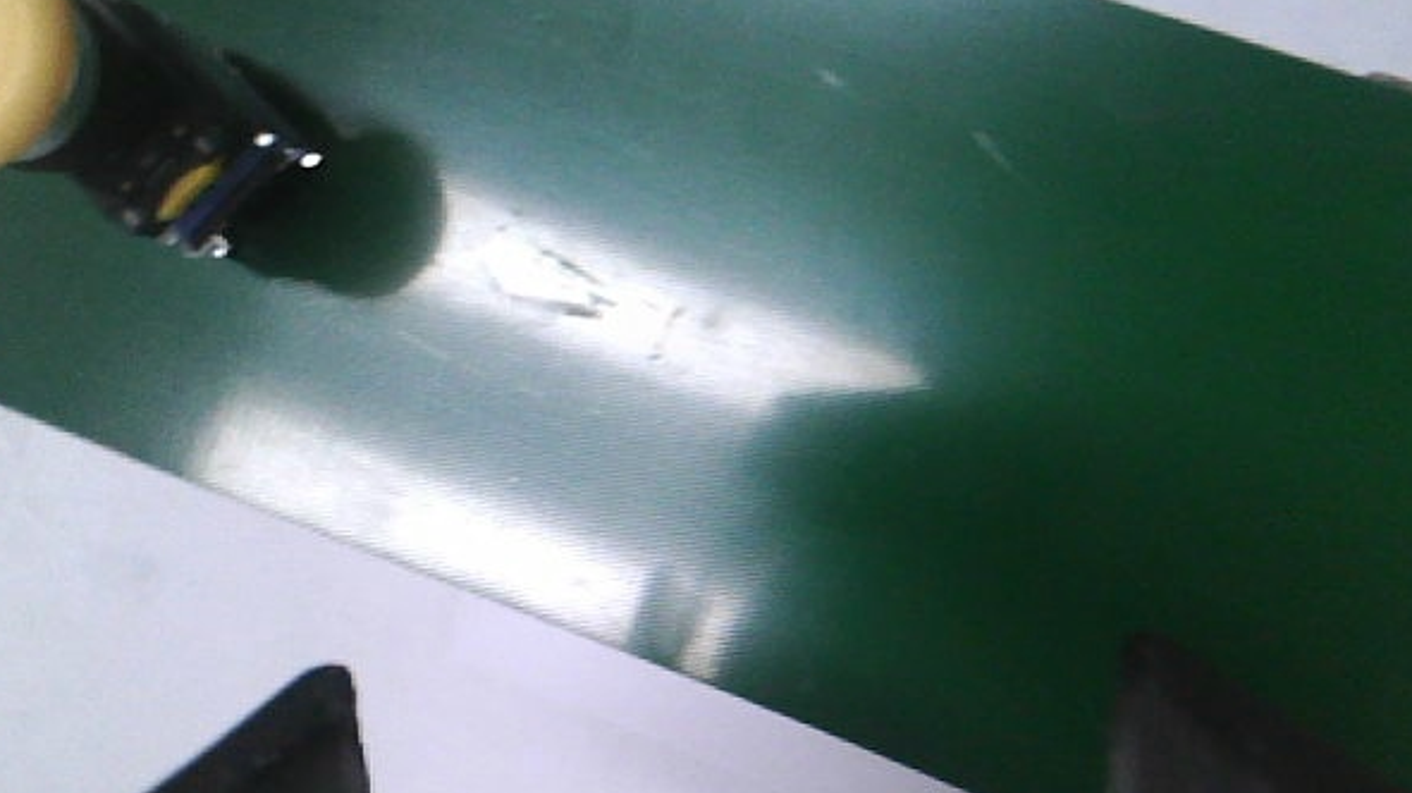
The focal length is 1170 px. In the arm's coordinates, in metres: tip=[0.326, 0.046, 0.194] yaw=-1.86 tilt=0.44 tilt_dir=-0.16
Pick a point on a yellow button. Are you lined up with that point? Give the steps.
Yellow button: pixel (25, 48)
Spot straight below the gripper: (786, 629)
Gap right in the image ≈ -0.098 m
Gap up in the image ≈ 0.087 m
Image right, in the arm's axes = (cos(yaw), sin(yaw)) = (cos(-1.86), sin(-1.86)) = (-0.285, -0.958)
Image up, in the arm's axes = (-sin(yaw), cos(yaw)) = (0.958, -0.285)
Move = gap right × image right + gap up × image up = -0.098 × (-0.285, -0.958) + 0.087 × (0.958, -0.285) = (0.111, 0.069) m
Goal = tip + move = (0.326, 0.046) + (0.111, 0.069) = (0.437, 0.115) m
Length of the move = √(0.111² + 0.069²) = 0.131 m
Lined up (within 0.02 m)? 0.131 ≥ 0.02, so no
